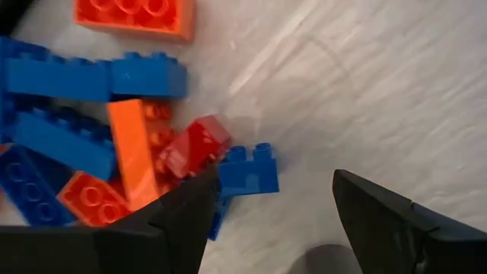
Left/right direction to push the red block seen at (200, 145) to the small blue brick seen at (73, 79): left.
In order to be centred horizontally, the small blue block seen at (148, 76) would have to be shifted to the right.
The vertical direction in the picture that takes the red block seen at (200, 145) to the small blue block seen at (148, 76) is up.
